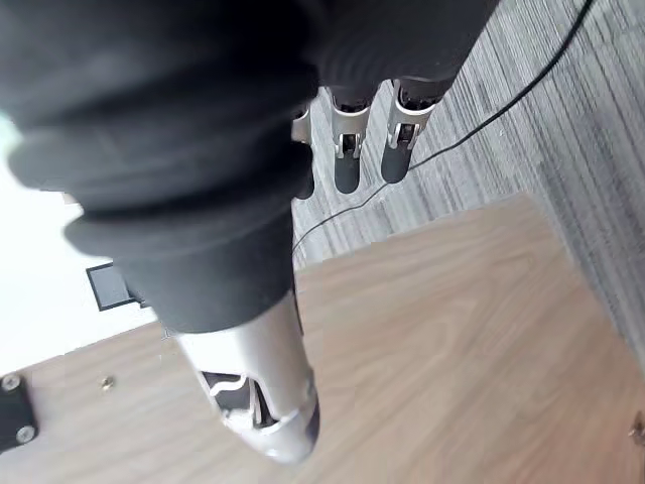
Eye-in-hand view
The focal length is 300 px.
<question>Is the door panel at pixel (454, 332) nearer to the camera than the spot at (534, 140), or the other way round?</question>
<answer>door panel at pixel (454, 332)</answer>
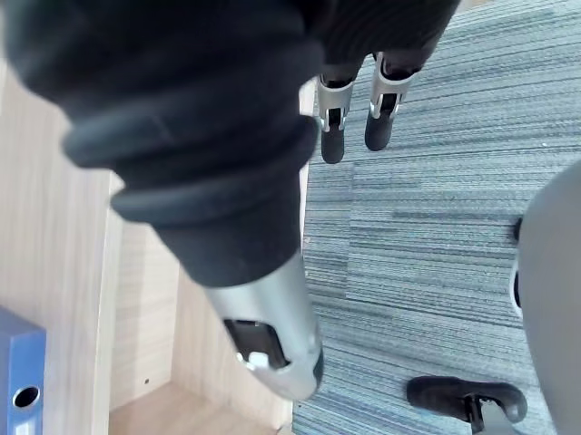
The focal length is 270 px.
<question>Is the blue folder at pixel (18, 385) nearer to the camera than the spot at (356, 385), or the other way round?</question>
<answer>blue folder at pixel (18, 385)</answer>
